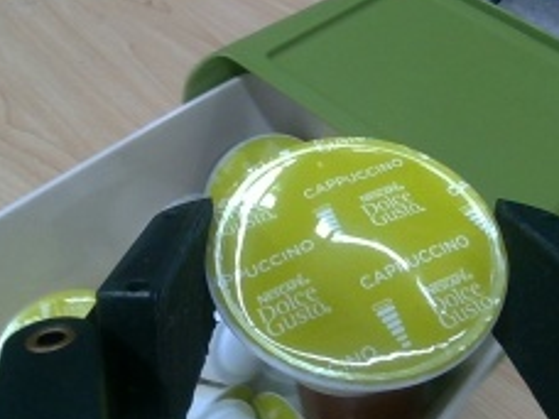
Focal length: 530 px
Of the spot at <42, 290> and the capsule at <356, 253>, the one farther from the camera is the spot at <42, 290>.
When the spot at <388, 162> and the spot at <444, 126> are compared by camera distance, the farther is the spot at <444, 126>.
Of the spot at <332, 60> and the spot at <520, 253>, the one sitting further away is the spot at <332, 60>.
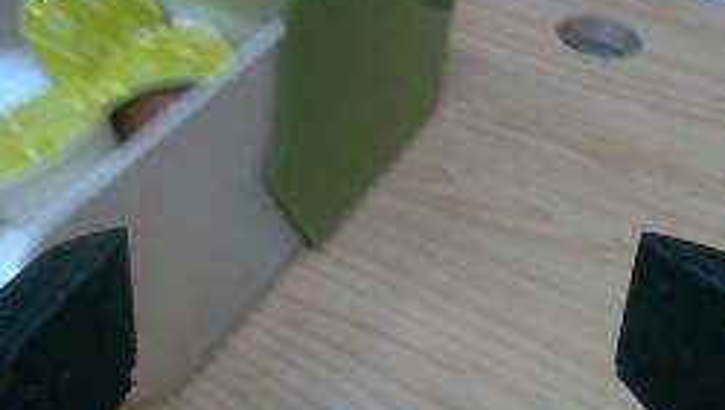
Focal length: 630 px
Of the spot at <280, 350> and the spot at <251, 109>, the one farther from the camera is the spot at <280, 350>.
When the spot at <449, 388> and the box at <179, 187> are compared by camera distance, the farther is the spot at <449, 388>.
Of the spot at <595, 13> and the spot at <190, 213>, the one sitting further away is the spot at <595, 13>.
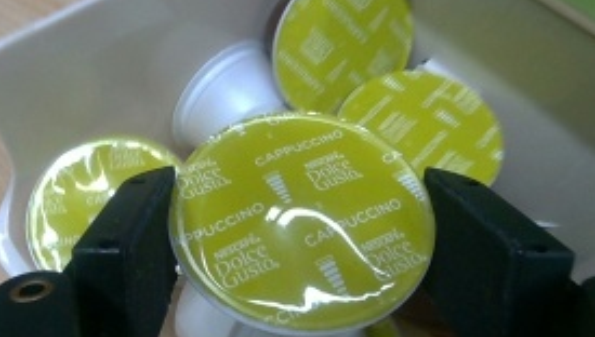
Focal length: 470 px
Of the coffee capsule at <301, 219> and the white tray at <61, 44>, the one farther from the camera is the white tray.
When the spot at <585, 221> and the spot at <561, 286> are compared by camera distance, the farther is the spot at <585, 221>.
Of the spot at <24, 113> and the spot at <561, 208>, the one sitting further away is the spot at <561, 208>.
